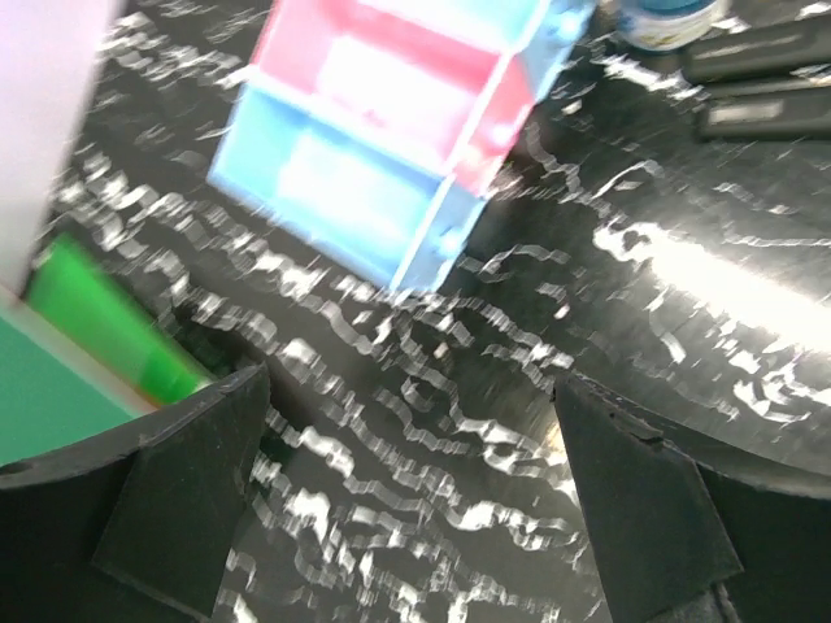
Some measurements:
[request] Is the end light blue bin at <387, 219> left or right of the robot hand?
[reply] Left.
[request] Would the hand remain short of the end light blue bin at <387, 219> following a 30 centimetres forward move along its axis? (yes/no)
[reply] No.
